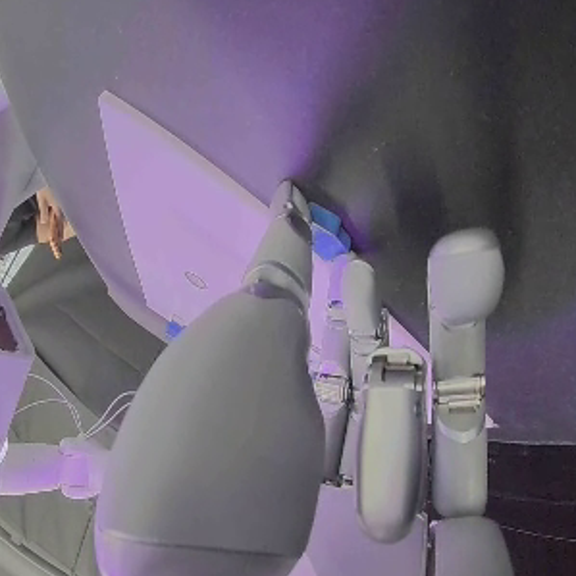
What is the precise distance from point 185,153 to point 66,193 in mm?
239

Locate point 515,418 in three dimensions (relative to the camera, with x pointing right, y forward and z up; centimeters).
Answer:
(21.2, 17.3, -9.0)

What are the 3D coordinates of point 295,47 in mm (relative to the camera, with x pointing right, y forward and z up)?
(2, 73, 63)

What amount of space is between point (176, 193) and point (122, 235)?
5.89 inches

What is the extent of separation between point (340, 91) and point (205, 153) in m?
0.07

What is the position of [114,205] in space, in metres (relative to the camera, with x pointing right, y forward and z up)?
(-0.159, 0.208, 0.065)

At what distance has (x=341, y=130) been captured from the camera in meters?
0.09

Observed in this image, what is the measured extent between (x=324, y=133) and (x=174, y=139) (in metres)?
0.08

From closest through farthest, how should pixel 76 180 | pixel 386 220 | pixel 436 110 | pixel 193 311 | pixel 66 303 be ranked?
pixel 436 110
pixel 386 220
pixel 76 180
pixel 193 311
pixel 66 303

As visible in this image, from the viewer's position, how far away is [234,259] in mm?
182

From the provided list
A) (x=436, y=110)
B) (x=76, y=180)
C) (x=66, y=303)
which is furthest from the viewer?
(x=66, y=303)

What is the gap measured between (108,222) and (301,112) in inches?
9.81

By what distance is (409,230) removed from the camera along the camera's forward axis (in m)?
0.11

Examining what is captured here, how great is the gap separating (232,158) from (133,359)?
131.3 cm

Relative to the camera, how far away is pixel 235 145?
115 millimetres

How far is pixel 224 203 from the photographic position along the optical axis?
14.3 cm

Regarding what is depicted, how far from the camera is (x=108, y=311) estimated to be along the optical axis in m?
1.18

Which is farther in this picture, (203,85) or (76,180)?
(76,180)

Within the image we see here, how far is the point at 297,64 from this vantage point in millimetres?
77

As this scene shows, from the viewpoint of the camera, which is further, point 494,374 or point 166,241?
point 166,241

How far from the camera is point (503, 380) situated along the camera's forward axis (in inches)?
5.81

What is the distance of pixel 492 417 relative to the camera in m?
0.19

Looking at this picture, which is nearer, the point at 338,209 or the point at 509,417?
the point at 338,209
